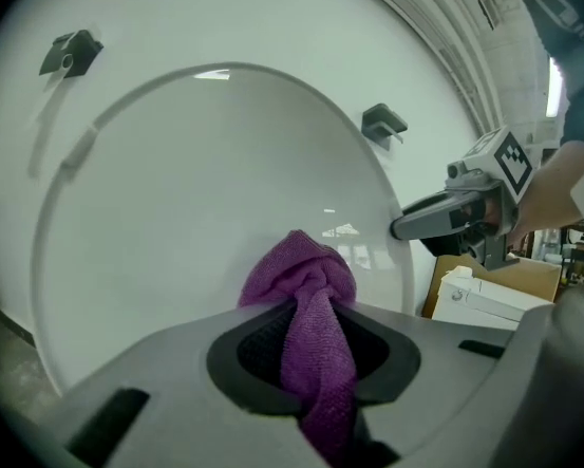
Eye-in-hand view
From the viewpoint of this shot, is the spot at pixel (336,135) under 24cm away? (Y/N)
Y

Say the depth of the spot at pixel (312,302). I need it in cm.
10.3cm

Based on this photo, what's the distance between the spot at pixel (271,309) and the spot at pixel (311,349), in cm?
3.3cm

